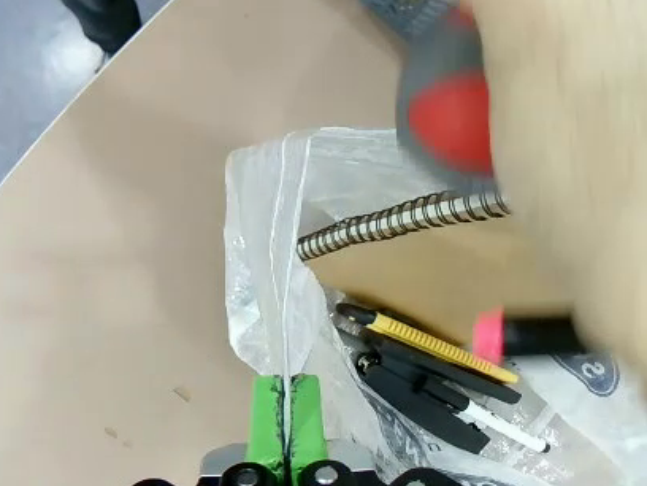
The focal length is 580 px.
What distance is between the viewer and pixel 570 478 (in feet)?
1.310

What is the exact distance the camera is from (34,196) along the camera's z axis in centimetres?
35.7

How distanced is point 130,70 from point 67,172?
8.1cm

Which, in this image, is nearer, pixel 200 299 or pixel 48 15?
pixel 200 299

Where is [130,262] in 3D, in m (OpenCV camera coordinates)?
(-0.129, 0.013, 0.370)

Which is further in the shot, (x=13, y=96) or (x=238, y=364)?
(x=13, y=96)

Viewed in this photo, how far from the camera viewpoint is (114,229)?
36.8 centimetres

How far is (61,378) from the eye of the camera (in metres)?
0.363

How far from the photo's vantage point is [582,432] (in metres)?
0.400

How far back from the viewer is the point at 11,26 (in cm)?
117.3

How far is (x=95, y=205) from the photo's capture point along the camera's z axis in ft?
1.198

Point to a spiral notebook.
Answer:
[411,224]

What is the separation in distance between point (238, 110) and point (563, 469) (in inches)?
14.25

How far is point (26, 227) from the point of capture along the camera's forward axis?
0.356m

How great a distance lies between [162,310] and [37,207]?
4.42 inches

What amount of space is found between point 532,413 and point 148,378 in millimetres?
277

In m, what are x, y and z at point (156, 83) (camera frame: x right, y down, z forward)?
(-0.113, -0.109, 0.370)
